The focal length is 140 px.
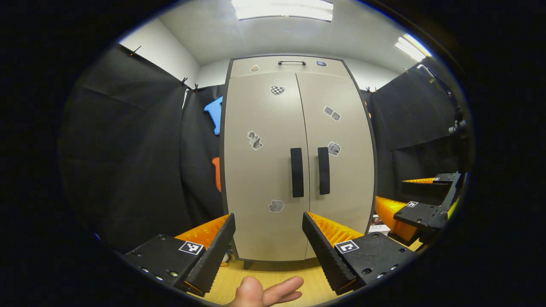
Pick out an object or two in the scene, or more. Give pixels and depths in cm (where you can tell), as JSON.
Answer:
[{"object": "small box", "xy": [378, 224]}, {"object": "beige shoe cabinet", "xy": [264, 170], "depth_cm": 35.2}]

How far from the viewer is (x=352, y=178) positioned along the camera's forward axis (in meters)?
0.343

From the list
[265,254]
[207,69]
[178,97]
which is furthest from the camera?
[207,69]

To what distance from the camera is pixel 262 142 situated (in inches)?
14.20

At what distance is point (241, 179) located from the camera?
35.0cm

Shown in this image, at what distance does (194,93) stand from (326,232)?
123.1 centimetres

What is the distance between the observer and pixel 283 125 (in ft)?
1.197

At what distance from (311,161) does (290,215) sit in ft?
0.580

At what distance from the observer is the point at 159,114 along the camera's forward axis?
59.0 centimetres

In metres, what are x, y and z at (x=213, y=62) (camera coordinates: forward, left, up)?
(1.413, 0.865, 1.550)

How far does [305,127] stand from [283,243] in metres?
0.392

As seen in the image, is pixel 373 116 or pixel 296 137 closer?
pixel 296 137

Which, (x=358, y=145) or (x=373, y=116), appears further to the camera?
(x=373, y=116)

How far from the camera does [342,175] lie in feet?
1.129

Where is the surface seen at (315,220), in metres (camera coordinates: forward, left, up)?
(0.126, -0.046, -0.079)

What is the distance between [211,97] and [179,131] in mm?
402

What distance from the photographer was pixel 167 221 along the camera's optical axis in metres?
0.544

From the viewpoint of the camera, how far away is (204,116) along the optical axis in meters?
0.890
